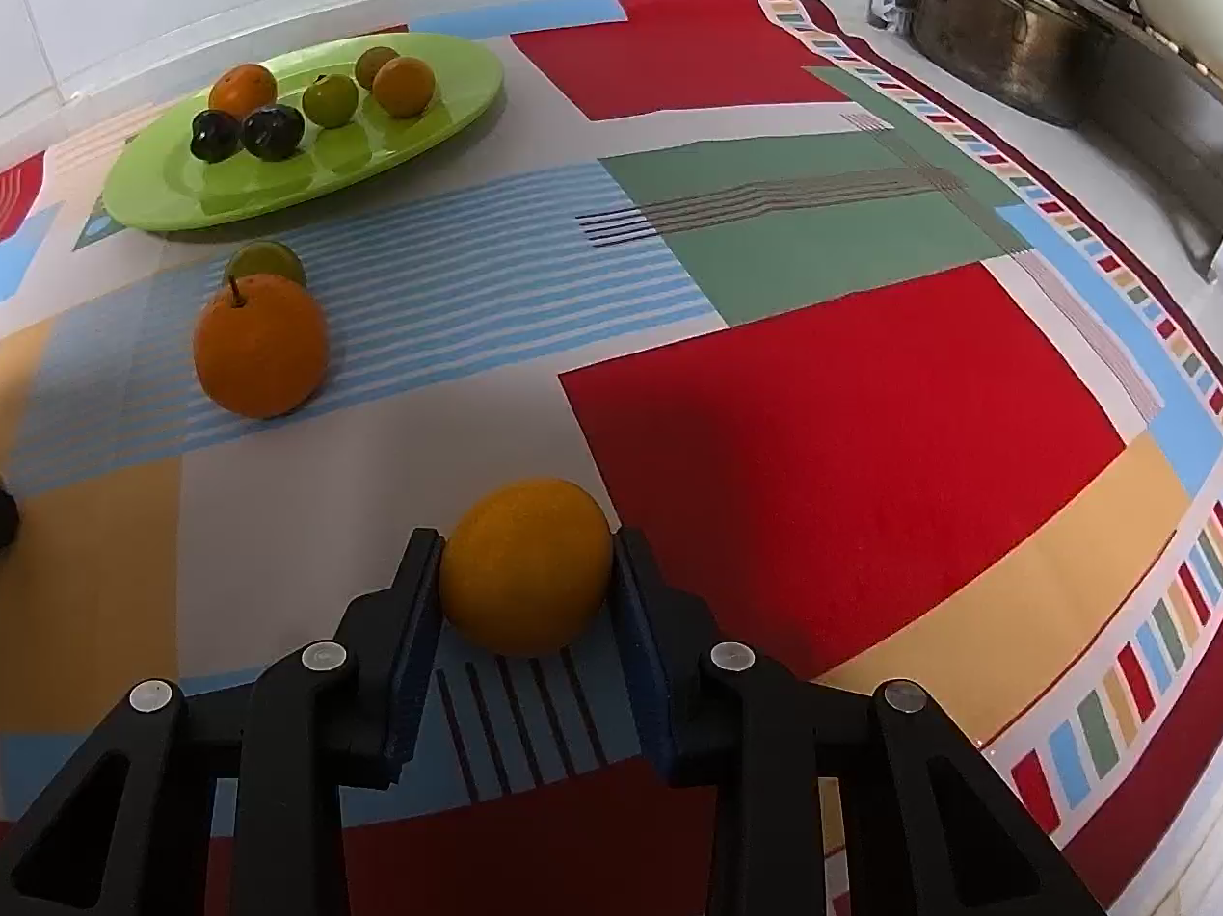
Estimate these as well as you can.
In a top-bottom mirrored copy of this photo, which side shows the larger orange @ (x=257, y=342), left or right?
Left.
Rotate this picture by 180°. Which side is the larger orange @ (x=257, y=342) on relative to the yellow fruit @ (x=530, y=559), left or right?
Right.
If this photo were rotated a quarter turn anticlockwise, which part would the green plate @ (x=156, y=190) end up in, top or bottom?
Bottom.
